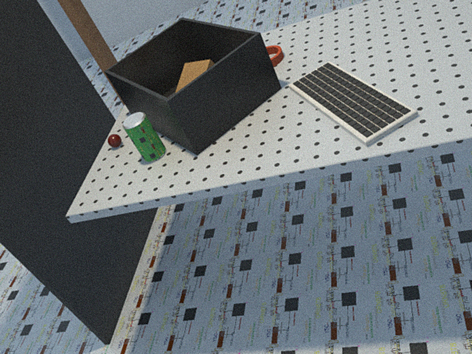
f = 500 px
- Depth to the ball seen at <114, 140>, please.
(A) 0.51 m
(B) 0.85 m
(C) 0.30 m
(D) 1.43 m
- (D) 1.43 m
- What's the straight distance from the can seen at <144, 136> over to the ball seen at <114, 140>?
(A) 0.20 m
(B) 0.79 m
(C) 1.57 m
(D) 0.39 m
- (A) 0.20 m
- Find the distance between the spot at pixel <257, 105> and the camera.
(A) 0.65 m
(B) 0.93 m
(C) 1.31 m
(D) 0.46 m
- (C) 1.31 m
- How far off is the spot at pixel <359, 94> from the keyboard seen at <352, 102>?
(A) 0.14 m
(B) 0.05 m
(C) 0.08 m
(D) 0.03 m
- (D) 0.03 m
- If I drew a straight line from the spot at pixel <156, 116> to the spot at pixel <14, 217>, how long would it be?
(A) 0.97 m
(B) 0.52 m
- (B) 0.52 m
